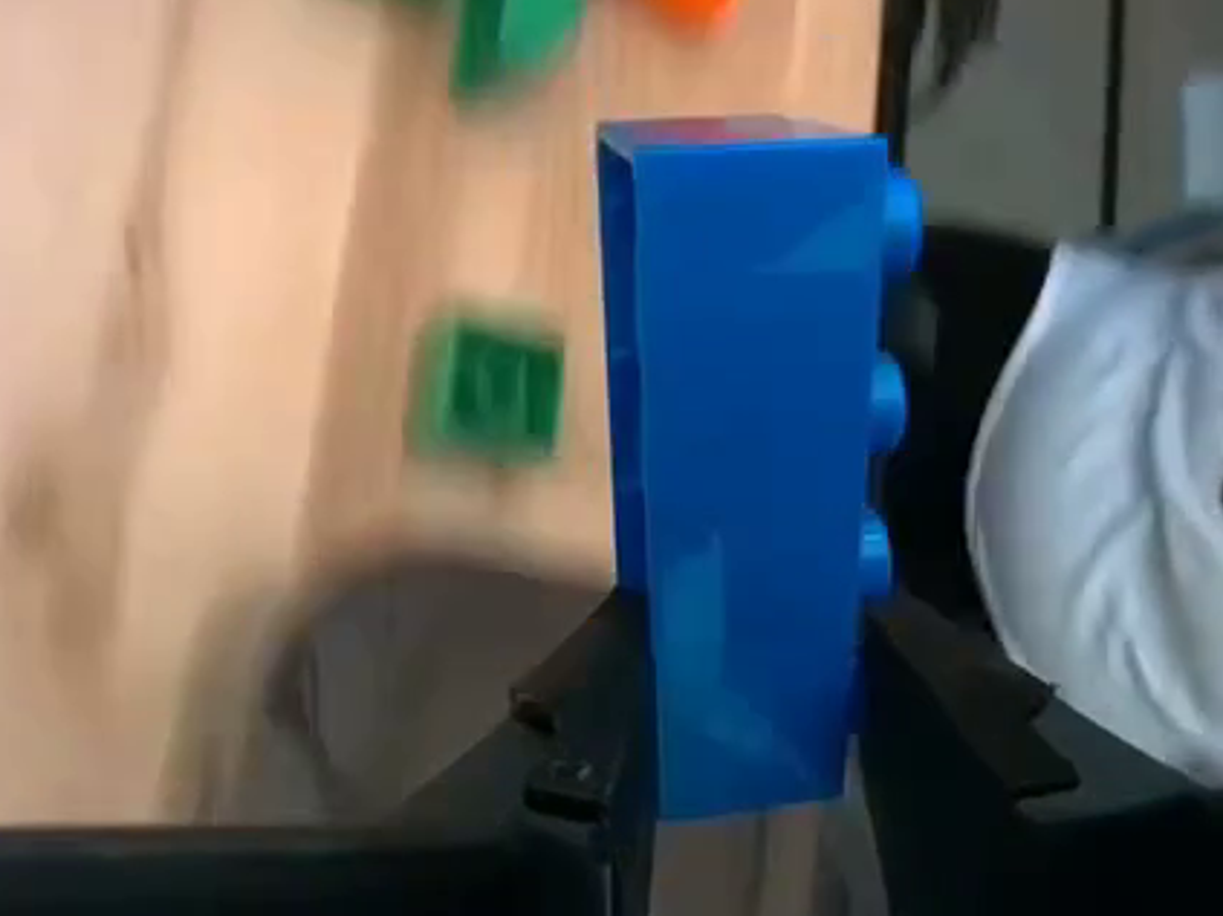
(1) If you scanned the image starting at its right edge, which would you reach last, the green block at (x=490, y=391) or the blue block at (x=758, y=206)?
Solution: The green block
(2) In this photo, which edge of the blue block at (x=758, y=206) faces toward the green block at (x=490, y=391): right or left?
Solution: Left
